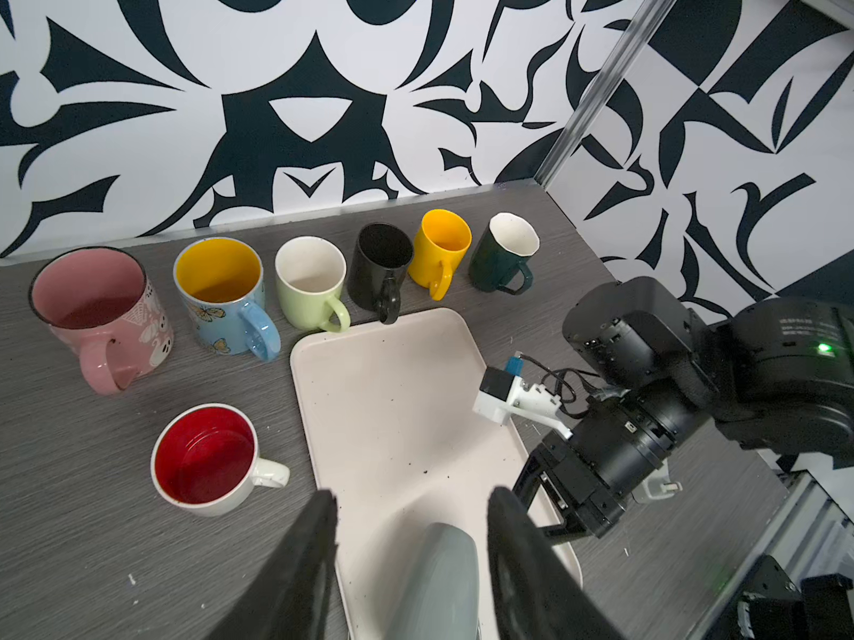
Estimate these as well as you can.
<question>Was the camera aimed too far left to have the handle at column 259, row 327 centred? Format: JSON</question>
<answer>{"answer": "no"}</answer>
<question>If a plan requires the handle to be right of the gripper in the camera view, is that requirement met? Format: JSON</question>
<answer>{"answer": "no"}</answer>
